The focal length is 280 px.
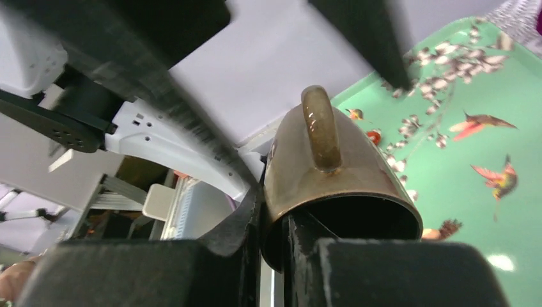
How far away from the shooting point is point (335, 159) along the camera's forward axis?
100mm

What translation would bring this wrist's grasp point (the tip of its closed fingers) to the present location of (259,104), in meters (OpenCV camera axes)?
(-0.034, -0.149, 0.546)

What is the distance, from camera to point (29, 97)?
10.81 inches

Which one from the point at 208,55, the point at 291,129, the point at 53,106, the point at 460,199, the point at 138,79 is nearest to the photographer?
the point at 138,79

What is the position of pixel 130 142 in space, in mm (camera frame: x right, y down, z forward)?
(-168, -17, 321)

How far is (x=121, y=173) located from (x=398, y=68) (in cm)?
254.0

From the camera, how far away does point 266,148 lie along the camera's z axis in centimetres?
68.0

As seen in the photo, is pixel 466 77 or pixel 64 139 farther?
pixel 466 77

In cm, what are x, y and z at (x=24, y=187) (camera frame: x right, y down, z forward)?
(-143.1, 17.4, 157.0)

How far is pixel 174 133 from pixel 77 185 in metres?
1.862

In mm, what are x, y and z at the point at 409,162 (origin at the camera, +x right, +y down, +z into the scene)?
(200, 8, 406)

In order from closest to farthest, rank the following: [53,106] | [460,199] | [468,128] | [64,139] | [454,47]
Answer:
[53,106] → [64,139] → [460,199] → [468,128] → [454,47]

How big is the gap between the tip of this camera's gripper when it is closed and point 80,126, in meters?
0.260

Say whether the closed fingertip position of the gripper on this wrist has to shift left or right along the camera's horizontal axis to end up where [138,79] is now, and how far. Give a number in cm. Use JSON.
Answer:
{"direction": "left", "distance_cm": 3.8}

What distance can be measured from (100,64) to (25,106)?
281mm

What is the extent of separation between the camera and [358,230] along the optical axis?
0.145 metres

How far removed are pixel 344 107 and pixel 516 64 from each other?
10.72 inches

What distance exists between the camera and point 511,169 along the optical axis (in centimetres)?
31.6

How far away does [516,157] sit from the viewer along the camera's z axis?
1.045 feet

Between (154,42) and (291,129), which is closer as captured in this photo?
(154,42)

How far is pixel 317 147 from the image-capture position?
0.098m

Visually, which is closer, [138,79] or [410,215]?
[138,79]

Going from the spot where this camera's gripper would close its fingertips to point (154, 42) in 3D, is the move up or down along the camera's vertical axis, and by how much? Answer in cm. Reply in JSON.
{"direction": "up", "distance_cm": 6.6}

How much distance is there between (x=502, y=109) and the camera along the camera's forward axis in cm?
35.5

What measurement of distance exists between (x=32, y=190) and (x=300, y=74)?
1.808 m

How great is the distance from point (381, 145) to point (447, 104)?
4.39 inches

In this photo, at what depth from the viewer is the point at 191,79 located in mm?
651
